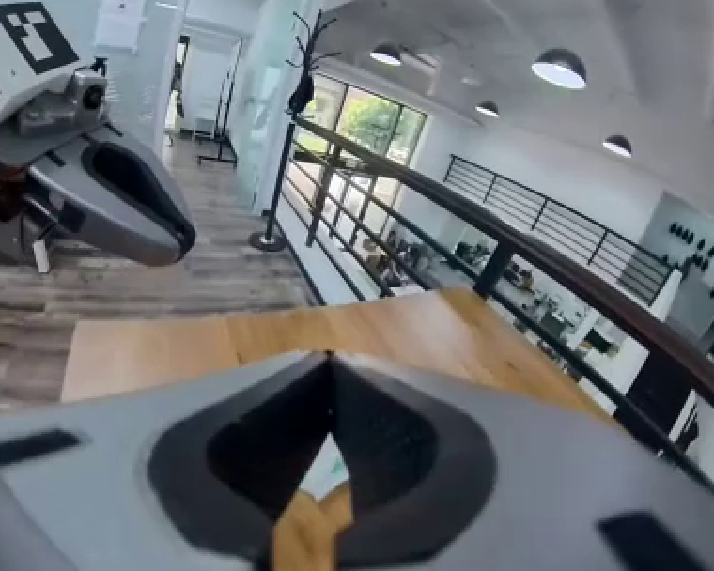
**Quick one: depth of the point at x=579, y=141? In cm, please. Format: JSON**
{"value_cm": 432.4}

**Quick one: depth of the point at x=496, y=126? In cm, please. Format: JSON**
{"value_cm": 578.6}

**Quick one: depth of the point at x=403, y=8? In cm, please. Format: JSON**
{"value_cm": 322.0}

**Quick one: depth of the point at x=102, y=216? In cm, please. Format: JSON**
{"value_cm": 11.5}

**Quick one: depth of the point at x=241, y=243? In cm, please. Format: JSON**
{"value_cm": 211.8}

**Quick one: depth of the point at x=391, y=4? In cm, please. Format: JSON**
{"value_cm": 316.8}

